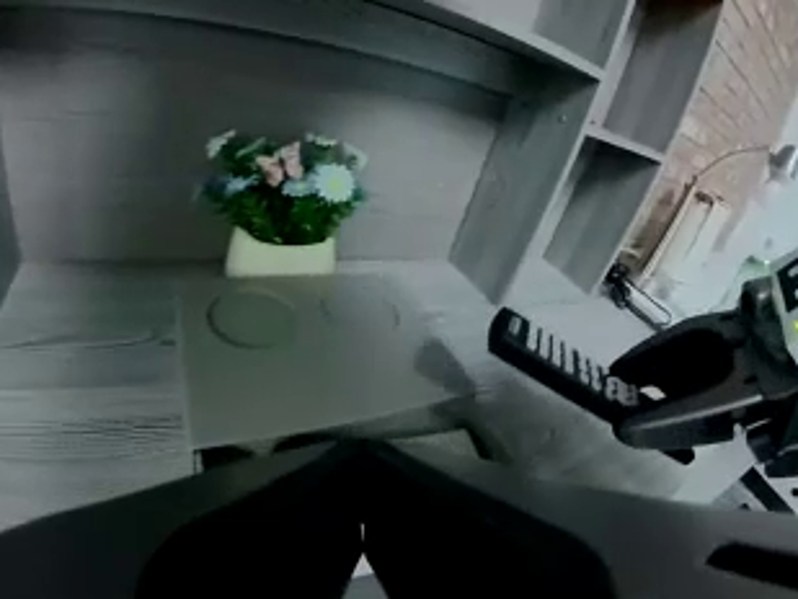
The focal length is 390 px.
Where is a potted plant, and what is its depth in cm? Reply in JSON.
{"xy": [285, 197], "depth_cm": 39.2}
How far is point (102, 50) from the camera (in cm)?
30.4
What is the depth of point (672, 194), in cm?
90.2
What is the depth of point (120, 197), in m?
0.391
